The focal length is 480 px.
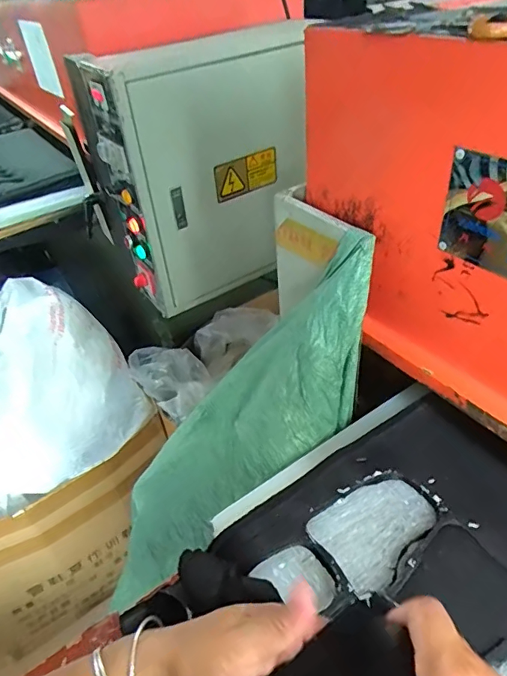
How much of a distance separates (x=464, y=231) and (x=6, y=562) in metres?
1.139

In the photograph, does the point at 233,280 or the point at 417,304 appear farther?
the point at 233,280

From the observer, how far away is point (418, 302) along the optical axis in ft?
1.811

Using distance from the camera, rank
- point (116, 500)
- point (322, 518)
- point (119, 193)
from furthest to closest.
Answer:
point (116, 500) → point (119, 193) → point (322, 518)

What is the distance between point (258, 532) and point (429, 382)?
0.258m

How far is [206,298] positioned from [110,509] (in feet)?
1.905

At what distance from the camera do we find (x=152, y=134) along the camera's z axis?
832mm

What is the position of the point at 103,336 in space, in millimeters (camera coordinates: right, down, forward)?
(-393, -4, 1250)

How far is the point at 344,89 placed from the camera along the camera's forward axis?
504 millimetres

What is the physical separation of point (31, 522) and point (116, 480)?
20.0 cm

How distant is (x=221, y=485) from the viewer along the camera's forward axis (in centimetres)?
68.0

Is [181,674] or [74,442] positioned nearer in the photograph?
[181,674]

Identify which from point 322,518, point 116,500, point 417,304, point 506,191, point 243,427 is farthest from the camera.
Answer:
point 116,500

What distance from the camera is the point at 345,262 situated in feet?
1.798

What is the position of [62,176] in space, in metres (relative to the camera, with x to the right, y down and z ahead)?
(-0.487, -0.412, 1.220)

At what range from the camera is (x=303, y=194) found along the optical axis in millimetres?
661

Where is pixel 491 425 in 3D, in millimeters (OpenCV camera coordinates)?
(251, 93, 505)

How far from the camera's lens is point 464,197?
0.441 meters

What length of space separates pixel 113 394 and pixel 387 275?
0.794m

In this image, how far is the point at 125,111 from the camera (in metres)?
0.786

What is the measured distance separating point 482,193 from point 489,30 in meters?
0.124

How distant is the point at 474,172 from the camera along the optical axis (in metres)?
0.425

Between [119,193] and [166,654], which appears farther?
[119,193]
